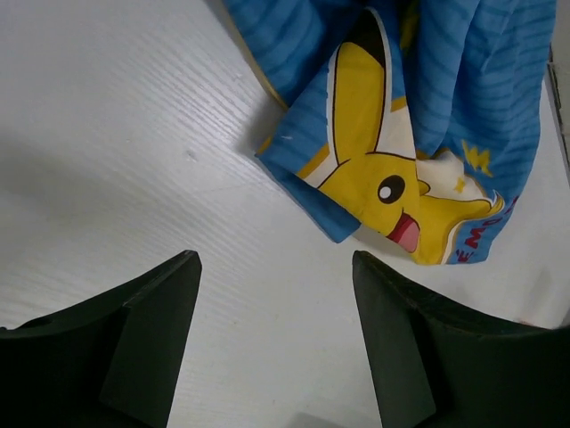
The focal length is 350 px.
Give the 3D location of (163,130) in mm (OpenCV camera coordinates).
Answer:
(-61, -43, 171)

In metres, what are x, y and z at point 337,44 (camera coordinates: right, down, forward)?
(0.028, -0.098, 0.194)

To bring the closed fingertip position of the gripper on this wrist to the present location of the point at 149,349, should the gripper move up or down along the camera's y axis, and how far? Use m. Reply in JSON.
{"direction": "down", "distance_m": 0.020}

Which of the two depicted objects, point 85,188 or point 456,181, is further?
point 456,181

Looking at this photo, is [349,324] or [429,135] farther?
[349,324]

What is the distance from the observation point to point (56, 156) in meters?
0.149

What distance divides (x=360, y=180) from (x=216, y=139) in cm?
8.4

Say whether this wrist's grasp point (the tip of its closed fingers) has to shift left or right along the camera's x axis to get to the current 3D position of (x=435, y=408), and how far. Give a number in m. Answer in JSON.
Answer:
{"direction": "right", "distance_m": 0.036}

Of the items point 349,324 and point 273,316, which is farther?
point 349,324

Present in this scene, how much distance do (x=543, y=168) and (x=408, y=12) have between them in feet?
1.170

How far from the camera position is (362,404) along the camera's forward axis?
0.351 m

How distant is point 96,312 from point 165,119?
114mm

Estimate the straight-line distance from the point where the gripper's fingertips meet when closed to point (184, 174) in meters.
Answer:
0.071

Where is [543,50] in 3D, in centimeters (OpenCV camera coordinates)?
(22.7, -14.9, 30.5)

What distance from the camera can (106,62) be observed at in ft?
0.491

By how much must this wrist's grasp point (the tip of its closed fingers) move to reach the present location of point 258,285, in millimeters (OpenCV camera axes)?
(-13, 28, 83)

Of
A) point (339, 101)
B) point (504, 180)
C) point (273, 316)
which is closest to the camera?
point (339, 101)

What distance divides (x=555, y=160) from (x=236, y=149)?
461 mm

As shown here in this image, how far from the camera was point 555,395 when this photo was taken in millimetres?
42

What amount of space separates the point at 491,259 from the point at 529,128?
6.59 inches

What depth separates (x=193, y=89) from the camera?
0.173 metres

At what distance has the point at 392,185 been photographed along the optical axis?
20.9cm

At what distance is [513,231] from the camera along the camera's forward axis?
0.439m

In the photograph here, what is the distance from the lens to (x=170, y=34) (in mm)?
160

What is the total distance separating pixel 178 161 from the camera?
180 mm

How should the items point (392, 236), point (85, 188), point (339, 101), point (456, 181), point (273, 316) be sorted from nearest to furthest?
point (85, 188), point (339, 101), point (392, 236), point (273, 316), point (456, 181)

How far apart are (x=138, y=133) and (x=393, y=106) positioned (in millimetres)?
134
